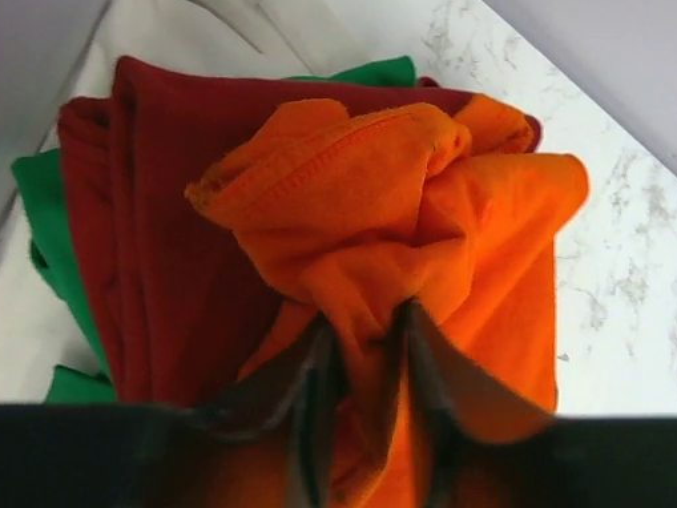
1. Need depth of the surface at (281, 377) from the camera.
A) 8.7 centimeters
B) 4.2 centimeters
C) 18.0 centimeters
A)
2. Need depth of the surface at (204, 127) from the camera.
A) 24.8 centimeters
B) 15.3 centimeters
B)
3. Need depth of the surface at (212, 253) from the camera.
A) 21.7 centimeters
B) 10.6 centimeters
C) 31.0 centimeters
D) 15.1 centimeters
D)
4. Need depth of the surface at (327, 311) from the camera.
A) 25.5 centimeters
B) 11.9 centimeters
B)
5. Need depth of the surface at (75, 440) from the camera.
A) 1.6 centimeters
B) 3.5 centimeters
B)
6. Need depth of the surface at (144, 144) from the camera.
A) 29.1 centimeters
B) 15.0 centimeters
B)
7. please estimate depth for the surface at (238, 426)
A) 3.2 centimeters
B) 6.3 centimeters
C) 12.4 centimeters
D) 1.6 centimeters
B)
